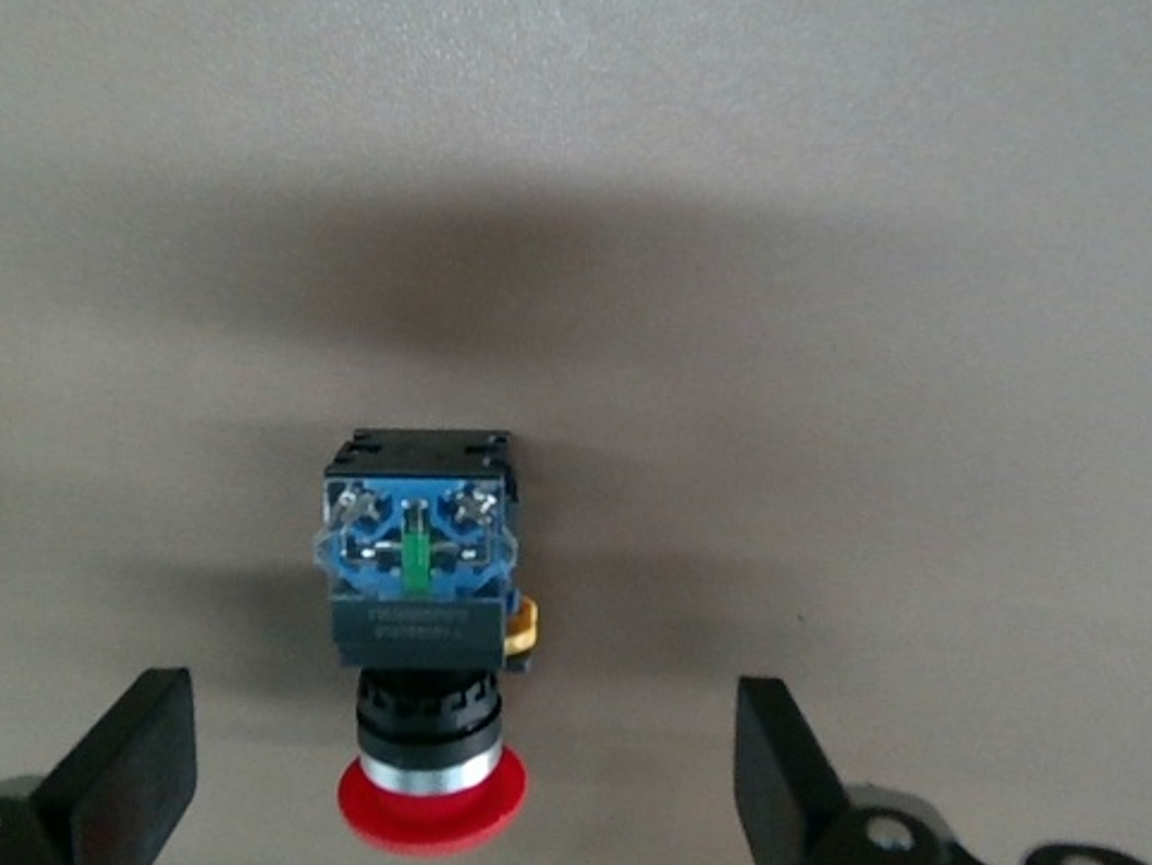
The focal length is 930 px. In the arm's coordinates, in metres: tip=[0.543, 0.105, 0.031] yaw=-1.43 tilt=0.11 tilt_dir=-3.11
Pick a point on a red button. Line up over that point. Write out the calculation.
Red button: at (421, 596)
Where the gripper would land: (475, 678)
Error right in the image ≈ -0.009 m
Error up in the image ≈ 0.017 m
Image right, in the arm's axes = (cos(yaw), sin(yaw)) = (cos(-1.43), sin(-1.43)) = (0.140, -0.990)
Image up, in the arm's axes = (-sin(yaw), cos(yaw)) = (0.990, 0.140)
Move = error right * image right + error up * image up = -0.009 * (0.140, -0.990) + 0.017 * (0.990, 0.140) = (0.016, 0.011) m
New position = tip + move = (0.543, 0.105) + (0.016, 0.011) = (0.559, 0.116) m
Length of the move = sqrt(0.016^2 + 0.011^2) = 0.019 m
Lined up before moving (within 0.02 m)? 0.019 < 0.02, so yes
